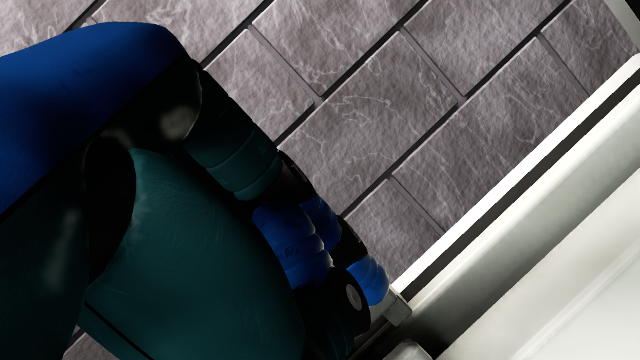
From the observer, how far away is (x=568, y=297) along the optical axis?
0.539ft

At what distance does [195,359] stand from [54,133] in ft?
0.126

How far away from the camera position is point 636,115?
19.0 cm

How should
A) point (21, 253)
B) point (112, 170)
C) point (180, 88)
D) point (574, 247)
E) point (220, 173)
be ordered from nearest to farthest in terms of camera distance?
point (21, 253)
point (112, 170)
point (180, 88)
point (220, 173)
point (574, 247)

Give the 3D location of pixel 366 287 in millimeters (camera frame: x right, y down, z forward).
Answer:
(13, 31, 168)

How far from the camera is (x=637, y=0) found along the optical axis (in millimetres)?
191

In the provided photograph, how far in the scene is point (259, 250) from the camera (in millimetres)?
94

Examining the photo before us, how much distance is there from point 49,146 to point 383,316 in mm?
147

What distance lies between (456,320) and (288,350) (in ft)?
0.367

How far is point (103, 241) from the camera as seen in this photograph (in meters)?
0.081

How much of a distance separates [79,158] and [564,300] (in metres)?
0.137

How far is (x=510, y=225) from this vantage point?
0.192m

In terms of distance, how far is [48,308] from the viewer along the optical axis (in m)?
0.069

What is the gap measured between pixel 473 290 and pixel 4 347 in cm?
15.7

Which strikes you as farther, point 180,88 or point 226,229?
point 180,88

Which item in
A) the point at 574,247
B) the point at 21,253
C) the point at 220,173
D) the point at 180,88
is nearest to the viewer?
the point at 21,253

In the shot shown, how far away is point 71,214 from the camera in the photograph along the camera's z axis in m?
0.073

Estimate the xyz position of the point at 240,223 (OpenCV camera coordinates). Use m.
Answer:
(-0.013, 0.007, 0.093)

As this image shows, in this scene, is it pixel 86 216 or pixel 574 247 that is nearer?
pixel 86 216

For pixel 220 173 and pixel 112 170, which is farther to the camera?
pixel 220 173

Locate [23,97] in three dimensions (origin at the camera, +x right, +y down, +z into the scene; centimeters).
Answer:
(-3.9, -1.1, 7.8)

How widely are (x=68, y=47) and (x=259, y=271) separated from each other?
0.164 ft

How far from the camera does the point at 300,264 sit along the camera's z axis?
13.5 cm
